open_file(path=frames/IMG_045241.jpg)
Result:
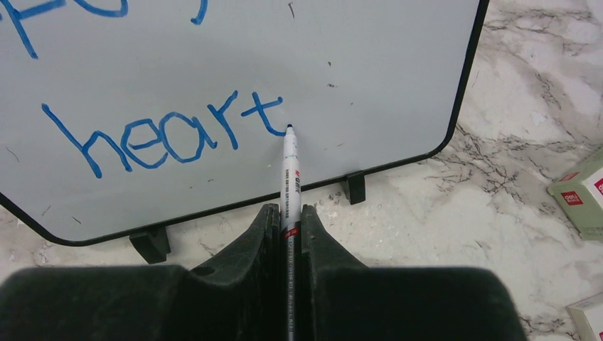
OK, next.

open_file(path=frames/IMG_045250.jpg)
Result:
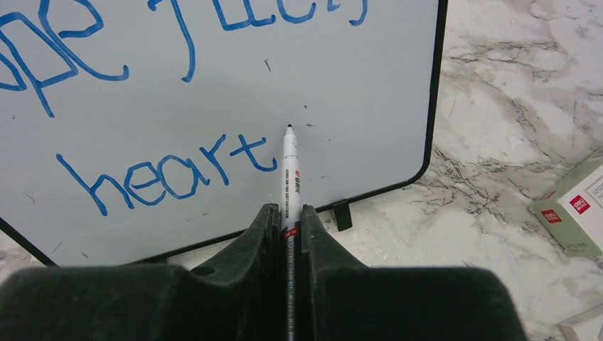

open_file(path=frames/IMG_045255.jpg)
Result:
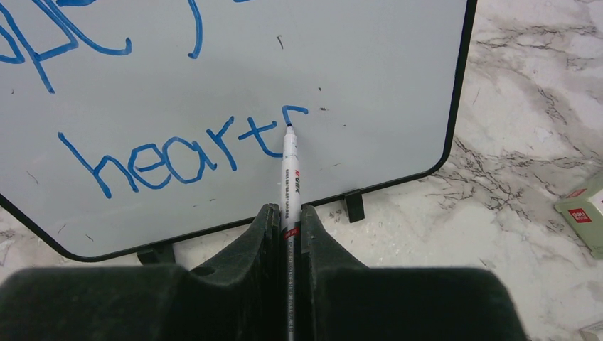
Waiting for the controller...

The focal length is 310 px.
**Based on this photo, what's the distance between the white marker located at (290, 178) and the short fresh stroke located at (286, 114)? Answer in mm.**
47 mm.

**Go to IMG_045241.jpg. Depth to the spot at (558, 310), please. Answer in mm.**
256 mm.

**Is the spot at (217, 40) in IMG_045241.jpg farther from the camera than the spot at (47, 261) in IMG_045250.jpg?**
No.

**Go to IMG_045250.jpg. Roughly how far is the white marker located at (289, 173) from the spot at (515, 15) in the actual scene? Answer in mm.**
363 mm.

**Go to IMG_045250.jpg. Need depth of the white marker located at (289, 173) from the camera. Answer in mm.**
160 mm.

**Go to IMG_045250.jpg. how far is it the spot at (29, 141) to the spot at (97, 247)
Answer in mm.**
91 mm.

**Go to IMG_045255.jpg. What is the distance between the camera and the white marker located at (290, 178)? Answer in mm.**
158 mm.

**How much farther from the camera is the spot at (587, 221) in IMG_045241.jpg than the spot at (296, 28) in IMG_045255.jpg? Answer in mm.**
102 mm.

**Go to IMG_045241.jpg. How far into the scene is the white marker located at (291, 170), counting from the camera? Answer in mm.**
161 mm.

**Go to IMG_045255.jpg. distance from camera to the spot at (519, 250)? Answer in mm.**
260 mm.

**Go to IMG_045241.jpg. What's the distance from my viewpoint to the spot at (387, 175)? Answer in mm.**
268 mm.

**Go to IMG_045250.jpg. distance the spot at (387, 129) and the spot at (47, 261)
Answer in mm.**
260 mm.

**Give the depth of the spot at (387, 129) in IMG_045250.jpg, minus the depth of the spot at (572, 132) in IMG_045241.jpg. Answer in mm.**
-71 mm.

